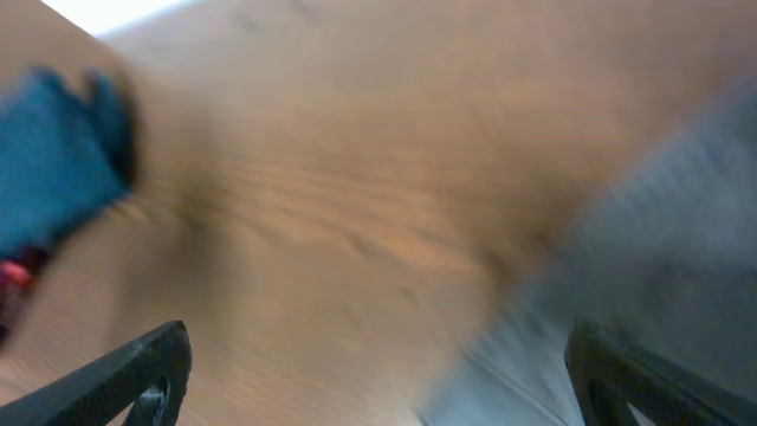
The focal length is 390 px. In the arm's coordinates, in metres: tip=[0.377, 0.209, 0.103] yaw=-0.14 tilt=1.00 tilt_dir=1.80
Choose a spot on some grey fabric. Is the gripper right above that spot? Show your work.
Grey fabric: at (651, 271)
Where the gripper would land: (490, 379)
Error right in the picture ≈ 0.075 m
Error up in the picture ≈ 0.041 m
Picture right, in the arm's axes = (cos(yaw), sin(yaw)) = (cos(-0.14), sin(-0.14)) = (0.990, -0.140)
Picture up, in the arm's axes = (-sin(yaw), cos(yaw)) = (0.140, 0.990)
Move = error right × picture right + error up × picture up = 0.075 × (0.990, -0.140) + 0.041 × (0.140, 0.990) = (0.080, 0.030) m
Target = tip + move = (0.377, 0.209) + (0.080, 0.030) = (0.457, 0.239) m
Length of the move = √(0.080² + 0.030²) = 0.085 m
Lined up (within 0.02 m)? 0.085 ≥ 0.02, so no
